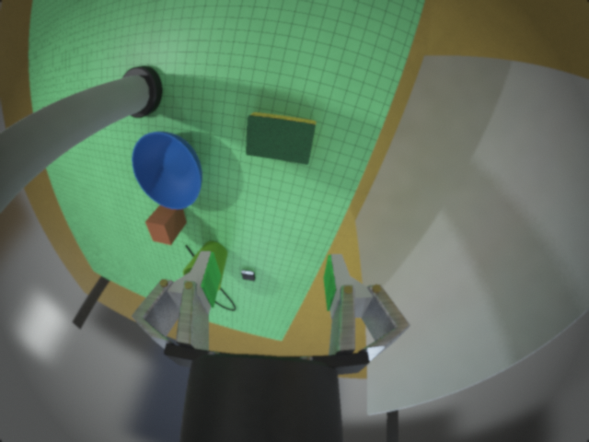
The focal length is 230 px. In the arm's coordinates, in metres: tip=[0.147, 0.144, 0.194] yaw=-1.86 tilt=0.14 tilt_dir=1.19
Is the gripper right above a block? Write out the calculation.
Block: pixel (166, 224)
Where the gripper would land: (302, 145)
Offset right in the image ~ -0.237 m
Offset up in the image ~ -0.137 m
Image right, in the arm's axes = (cos(yaw), sin(yaw)) = (cos(-1.86), sin(-1.86)) = (-0.285, -0.958)
Image up, in the arm's axes = (-sin(yaw), cos(yaw)) = (0.958, -0.285)
Move = offset right * image right + offset up * image up = -0.237 * (-0.285, -0.958) + (-0.137) * (0.958, -0.285) = (-0.064, 0.266) m
Target = tip + move = (0.147, 0.144) + (-0.064, 0.266) = (0.083, 0.410) m
Distance to move = sqrt((-0.064)**2 + 0.266**2) = 0.274 m
Lined up (within 0.02 m)? 0.274 >= 0.02, so no
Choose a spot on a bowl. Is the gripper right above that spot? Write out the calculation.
Bowl: pixel (167, 169)
Where the gripper would land: (302, 145)
Offset right in the image ~ -0.246 m
Offset up in the image ~ -0.058 m
Image right, in the arm's axes = (cos(yaw), sin(yaw)) = (cos(-1.86), sin(-1.86)) = (-0.285, -0.958)
Image up, in the arm's axes = (-sin(yaw), cos(yaw)) = (0.958, -0.285)
Move = offset right * image right + offset up * image up = -0.246 * (-0.285, -0.958) + (-0.058) * (0.958, -0.285) = (0.015, 0.252) m
Target = tip + move = (0.147, 0.144) + (0.015, 0.252) = (0.162, 0.396) m
Distance to move = sqrt(0.015**2 + 0.252**2) = 0.252 m
Lined up (within 0.02 m)? 0.252 >= 0.02, so no
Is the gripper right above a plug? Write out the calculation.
Plug: pixel (248, 274)
Where the gripper would land: (302, 145)
Offset right in the image ~ -0.112 m
Offset up in the image ~ -0.316 m
Image right, in the arm's axes = (cos(yaw), sin(yaw)) = (cos(-1.86), sin(-1.86)) = (-0.285, -0.958)
Image up, in the arm's axes = (-sin(yaw), cos(yaw)) = (0.958, -0.285)
Move = offset right * image right + offset up * image up = -0.112 * (-0.285, -0.958) + (-0.316) * (0.958, -0.285) = (-0.271, 0.197) m
Target = tip + move = (0.147, 0.144) + (-0.271, 0.197) = (-0.124, 0.341) m
Distance to move = sqrt((-0.271)**2 + 0.197**2) = 0.335 m
Lined up (within 0.02 m)? 0.335 >= 0.02, so no
